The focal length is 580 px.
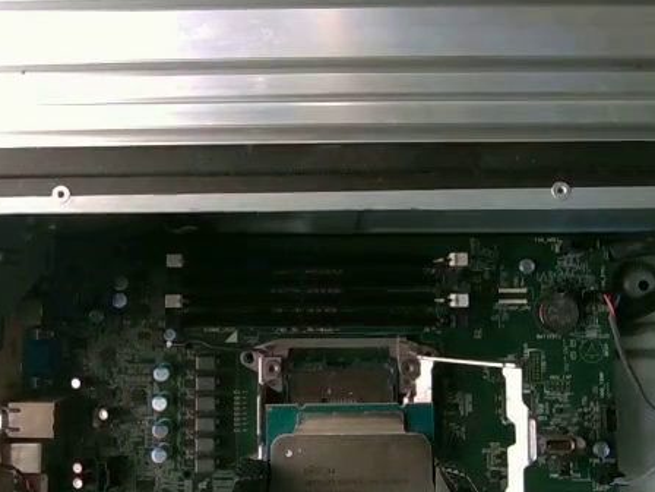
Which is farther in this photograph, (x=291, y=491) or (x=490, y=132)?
(x=490, y=132)

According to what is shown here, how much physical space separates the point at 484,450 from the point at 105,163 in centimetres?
23.6

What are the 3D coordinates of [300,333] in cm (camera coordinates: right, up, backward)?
(-1.4, -4.6, -30.2)

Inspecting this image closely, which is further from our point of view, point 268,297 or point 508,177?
point 268,297

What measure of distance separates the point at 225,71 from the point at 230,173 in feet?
0.651

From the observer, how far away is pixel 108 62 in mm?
337

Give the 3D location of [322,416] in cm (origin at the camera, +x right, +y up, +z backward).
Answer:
(-0.2, -4.8, -16.4)

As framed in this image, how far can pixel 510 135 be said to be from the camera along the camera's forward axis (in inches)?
13.19

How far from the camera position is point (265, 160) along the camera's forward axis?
15.9 cm

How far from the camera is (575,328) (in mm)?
302

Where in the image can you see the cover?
(515, 423)

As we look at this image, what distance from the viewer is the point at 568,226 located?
29.3cm

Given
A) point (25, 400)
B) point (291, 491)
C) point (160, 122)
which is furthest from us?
point (160, 122)

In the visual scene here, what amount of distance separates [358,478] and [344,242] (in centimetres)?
17.0

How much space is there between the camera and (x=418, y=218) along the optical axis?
269 millimetres

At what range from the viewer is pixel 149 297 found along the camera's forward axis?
0.999 ft

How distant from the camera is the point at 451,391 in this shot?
300 mm

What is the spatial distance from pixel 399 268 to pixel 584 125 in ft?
0.460
